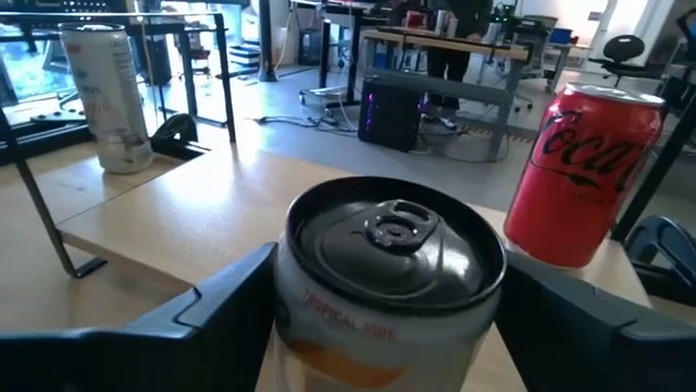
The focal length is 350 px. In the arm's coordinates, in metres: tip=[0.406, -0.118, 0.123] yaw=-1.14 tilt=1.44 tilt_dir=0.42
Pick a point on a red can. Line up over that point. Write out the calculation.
Red can: at (600, 129)
Going straight down, the gripper lands at: (388, 257)
Error right in the picture ≈ 0.134 m
Error up in the picture ≈ 0.114 m
Picture right, in the arm's axes = (cos(yaw), sin(yaw)) = (cos(-1.14), sin(-1.14)) = (0.418, -0.909)
Picture up, in the arm's axes = (-sin(yaw), cos(yaw)) = (0.909, 0.418)
Move = error right × picture right + error up × picture up = 0.134 × (0.418, -0.909) + 0.114 × (0.909, 0.418) = (0.160, -0.074) m
Goal = tip + move = (0.406, -0.118) + (0.160, -0.074) = (0.566, -0.192) m
Distance to move = √(0.160² + (-0.074)²) = 0.176 m
Lined up before the move (within 0.02 m)? 0.176 ≥ 0.02, so no
